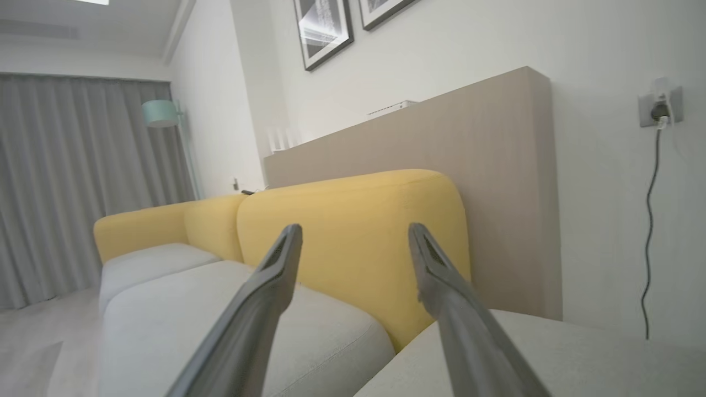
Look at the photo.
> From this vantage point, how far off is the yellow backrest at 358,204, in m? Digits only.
0.730
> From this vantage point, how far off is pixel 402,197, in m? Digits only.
0.654
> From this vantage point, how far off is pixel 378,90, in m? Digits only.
1.301
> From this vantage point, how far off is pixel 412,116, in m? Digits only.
0.908
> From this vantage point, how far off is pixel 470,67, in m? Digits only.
0.982
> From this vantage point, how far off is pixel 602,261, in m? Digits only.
0.798
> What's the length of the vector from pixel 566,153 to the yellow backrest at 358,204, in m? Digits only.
0.674
